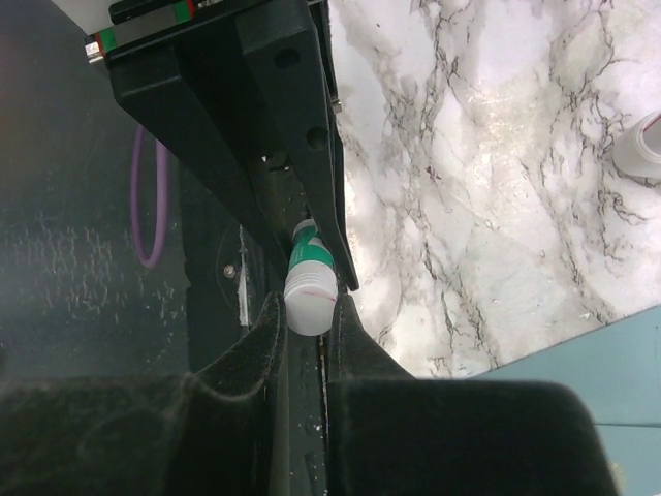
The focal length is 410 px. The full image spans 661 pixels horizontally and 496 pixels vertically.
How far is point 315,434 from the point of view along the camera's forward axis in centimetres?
33.7

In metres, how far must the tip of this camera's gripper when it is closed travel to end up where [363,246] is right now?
0.189

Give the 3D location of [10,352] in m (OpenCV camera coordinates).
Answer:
(-0.350, 0.111, 0.434)

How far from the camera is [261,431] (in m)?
0.061

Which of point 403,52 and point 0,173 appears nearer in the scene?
point 403,52

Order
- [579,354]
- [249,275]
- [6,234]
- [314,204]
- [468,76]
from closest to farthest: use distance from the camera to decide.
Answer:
[314,204] → [579,354] → [468,76] → [249,275] → [6,234]

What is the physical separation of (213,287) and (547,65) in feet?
1.077

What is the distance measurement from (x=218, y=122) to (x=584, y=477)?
133 millimetres

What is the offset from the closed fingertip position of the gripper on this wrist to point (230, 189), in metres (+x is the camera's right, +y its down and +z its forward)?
(-0.033, -0.042, 0.002)

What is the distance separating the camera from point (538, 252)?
0.297 meters

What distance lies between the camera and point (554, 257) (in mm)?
293

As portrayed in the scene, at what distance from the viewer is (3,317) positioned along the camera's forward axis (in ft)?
1.444

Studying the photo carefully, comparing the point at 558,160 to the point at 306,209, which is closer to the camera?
the point at 558,160

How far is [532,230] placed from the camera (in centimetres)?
29.9

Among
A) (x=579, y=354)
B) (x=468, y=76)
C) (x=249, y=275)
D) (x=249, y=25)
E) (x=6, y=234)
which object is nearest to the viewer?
(x=249, y=25)

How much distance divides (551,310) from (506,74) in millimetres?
182

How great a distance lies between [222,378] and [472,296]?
0.871 feet

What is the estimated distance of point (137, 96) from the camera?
11.3cm

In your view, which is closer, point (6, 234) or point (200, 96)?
point (200, 96)

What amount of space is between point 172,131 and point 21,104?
46.7 cm

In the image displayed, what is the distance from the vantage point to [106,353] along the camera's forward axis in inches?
15.62

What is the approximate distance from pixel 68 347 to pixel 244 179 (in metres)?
0.377

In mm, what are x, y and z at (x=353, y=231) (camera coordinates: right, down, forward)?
(17, -16, 337)

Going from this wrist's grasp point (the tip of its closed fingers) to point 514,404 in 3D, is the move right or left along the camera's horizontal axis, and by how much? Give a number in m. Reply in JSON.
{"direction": "right", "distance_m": 0.020}

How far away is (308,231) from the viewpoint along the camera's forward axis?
18.1cm

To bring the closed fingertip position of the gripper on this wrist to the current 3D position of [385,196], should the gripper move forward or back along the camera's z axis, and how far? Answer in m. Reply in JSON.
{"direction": "forward", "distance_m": 0.182}

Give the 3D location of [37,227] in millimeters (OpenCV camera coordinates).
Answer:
(-322, -25, 435)
